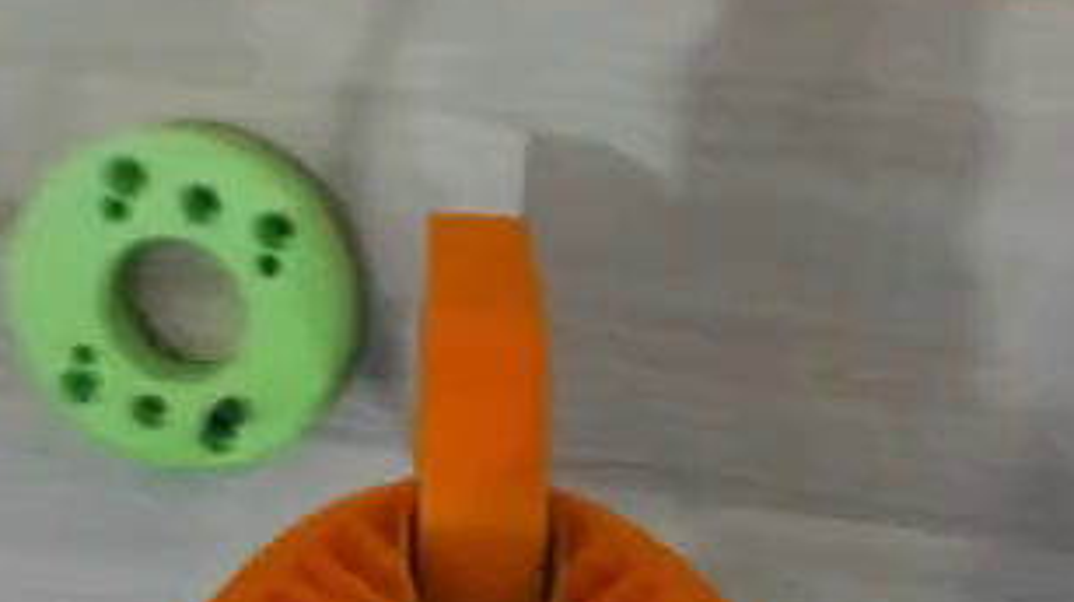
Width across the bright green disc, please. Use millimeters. 90 millimetres
